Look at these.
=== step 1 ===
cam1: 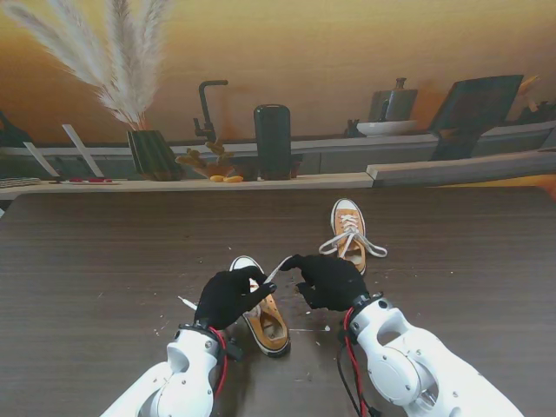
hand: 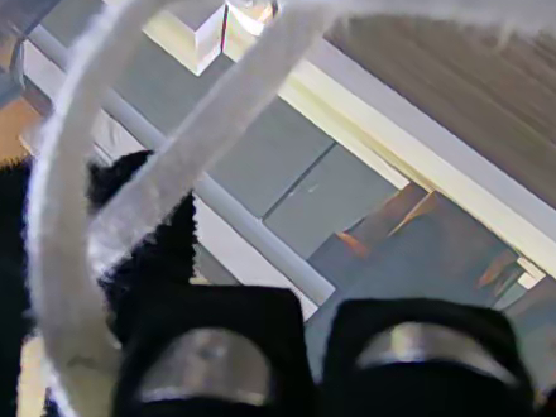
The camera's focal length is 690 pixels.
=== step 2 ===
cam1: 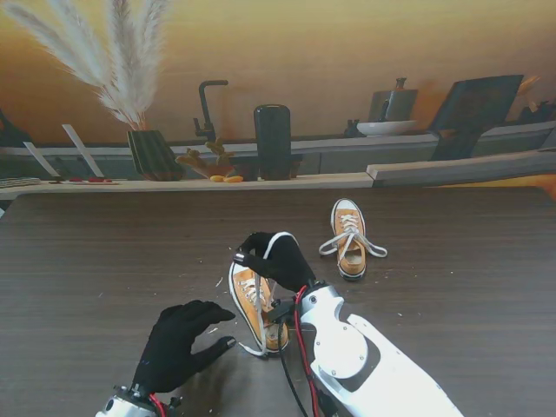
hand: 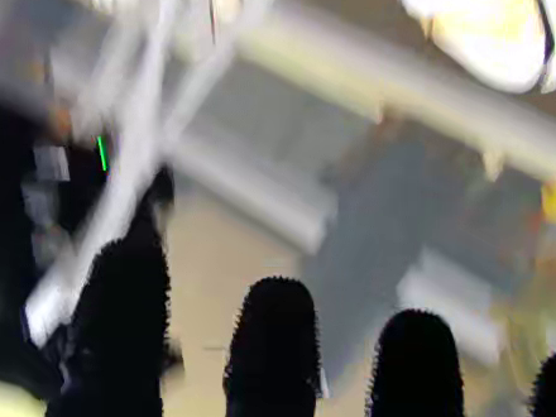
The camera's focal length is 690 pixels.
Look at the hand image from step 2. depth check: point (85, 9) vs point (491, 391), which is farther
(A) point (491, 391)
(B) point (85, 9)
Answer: (B) point (85, 9)
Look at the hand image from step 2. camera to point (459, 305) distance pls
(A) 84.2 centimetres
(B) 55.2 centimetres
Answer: (B) 55.2 centimetres
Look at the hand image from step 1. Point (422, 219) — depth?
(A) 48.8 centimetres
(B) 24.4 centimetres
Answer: (A) 48.8 centimetres
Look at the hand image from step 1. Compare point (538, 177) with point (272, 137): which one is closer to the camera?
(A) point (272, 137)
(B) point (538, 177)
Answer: (B) point (538, 177)
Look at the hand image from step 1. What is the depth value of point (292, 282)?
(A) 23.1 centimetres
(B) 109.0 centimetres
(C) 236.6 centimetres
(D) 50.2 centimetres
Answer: (D) 50.2 centimetres
